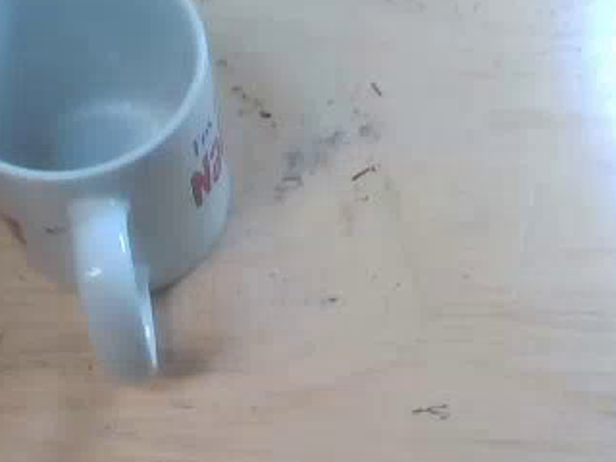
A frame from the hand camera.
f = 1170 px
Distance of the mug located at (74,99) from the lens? 417 mm
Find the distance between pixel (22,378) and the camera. 411 mm
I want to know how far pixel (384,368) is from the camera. 410 mm
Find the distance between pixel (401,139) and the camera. 448 mm
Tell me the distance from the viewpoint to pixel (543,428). 400 mm
